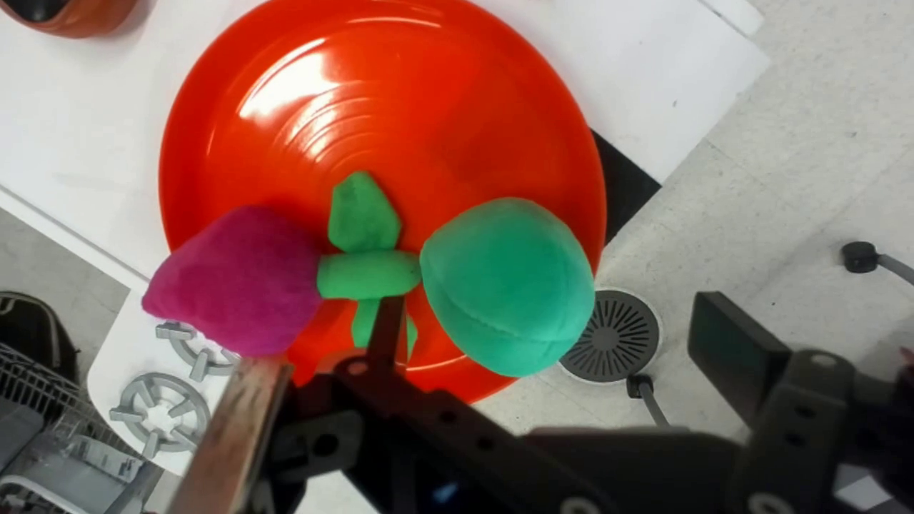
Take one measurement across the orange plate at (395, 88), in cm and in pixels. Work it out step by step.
Actual span ≈ 16.5 cm
Edge pixels: (169, 117), (591, 138)
Span in pixels = √((591 − 169)² + (138 − 117)²) = 423 px
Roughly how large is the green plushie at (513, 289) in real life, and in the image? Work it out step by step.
Actual span ≈ 6.3 cm
Edge pixels: (462, 213), (559, 358)
Span in pixels = √((559 − 462)² + (358 − 213)²) = 174 px
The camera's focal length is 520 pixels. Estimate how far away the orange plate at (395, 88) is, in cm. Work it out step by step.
Distance from the camera = focal length × actual span ÷ span in pixels = 520 × 16.5 ÷ 423 = 20.3 cm
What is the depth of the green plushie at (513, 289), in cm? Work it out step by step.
Distance from the camera = focal length × actual span ÷ span in pixels = 520 × 6.3 ÷ 174 = 18.8 cm
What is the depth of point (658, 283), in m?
1.10
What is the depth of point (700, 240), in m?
1.05
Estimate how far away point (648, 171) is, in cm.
21.6
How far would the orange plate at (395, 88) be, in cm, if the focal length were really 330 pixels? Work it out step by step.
Distance from the camera = focal length × actual span ÷ span in pixels = 330 × 16.5 ÷ 423 = 12.9 cm
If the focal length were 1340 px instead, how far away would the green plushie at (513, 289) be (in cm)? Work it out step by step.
Distance from the camera = focal length × actual span ÷ span in pixels = 1340 × 6.3 ÷ 174 = 48.5 cm
